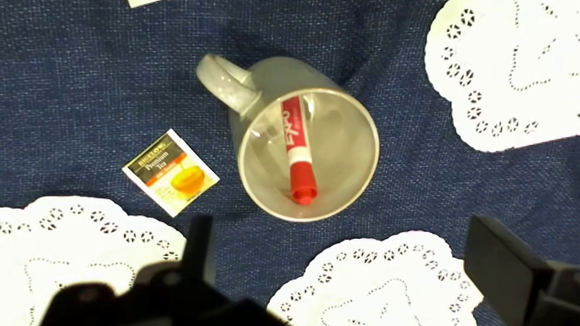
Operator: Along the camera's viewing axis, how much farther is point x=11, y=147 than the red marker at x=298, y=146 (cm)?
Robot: 5.2 cm.
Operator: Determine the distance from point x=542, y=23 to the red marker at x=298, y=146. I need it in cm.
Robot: 25.9 cm.
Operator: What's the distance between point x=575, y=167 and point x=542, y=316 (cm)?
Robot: 46.1 cm.
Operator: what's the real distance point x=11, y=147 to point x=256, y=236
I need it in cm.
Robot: 22.5 cm.
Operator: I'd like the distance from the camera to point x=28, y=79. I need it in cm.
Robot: 34.4 cm.
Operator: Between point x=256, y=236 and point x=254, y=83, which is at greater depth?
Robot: Point x=256, y=236.
